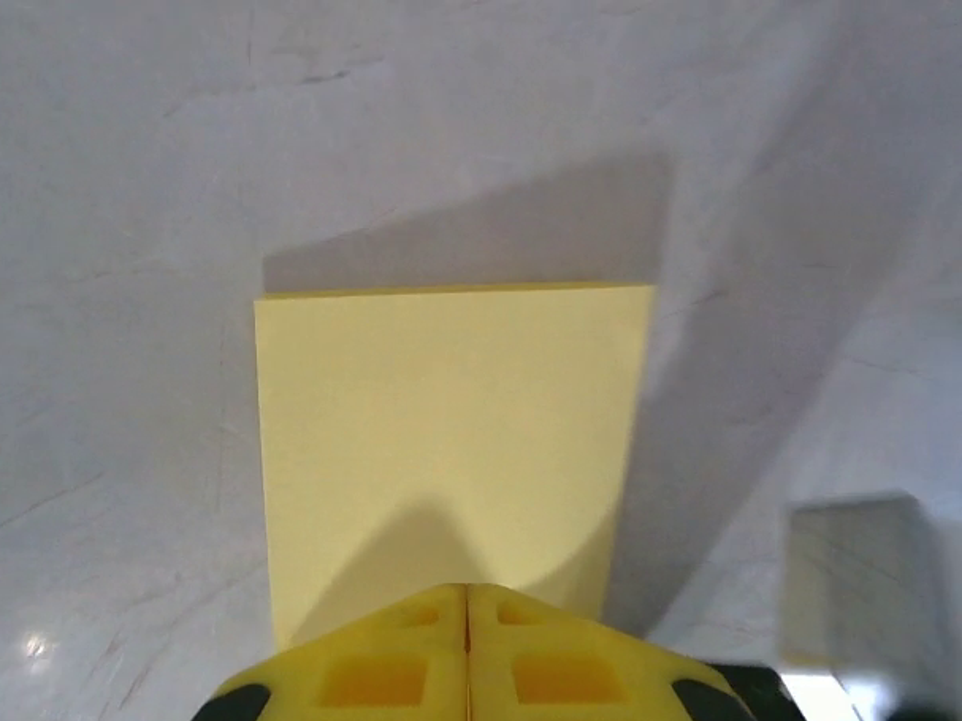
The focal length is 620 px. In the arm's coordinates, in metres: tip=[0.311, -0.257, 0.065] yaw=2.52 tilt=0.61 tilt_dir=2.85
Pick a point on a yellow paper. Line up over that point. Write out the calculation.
Yellow paper: pixel (444, 427)
Where the gripper would land: (340, 500)
Gap right in the picture: about 0.026 m
Gap up in the picture: about 0.012 m
Picture right, in the arm's axes = (cos(yaw), sin(yaw)) = (cos(2.52), sin(2.52)) = (-0.813, 0.582)
Picture up, in the arm's axes = (-sin(yaw), cos(yaw)) = (-0.582, -0.813)
Move = gap right * picture right + gap up * picture up = 0.026 * (-0.813, 0.582) + 0.012 * (-0.582, -0.813) = (-0.028, 0.005) m
Target = tip + move = (0.311, -0.257) + (-0.028, 0.005) = (0.283, -0.252) m
Length of the move = sqrt((-0.028)^2 + 0.005^2) = 0.028 m
Already lined up (within 0.02 m)? 0.028 >= 0.02, so no
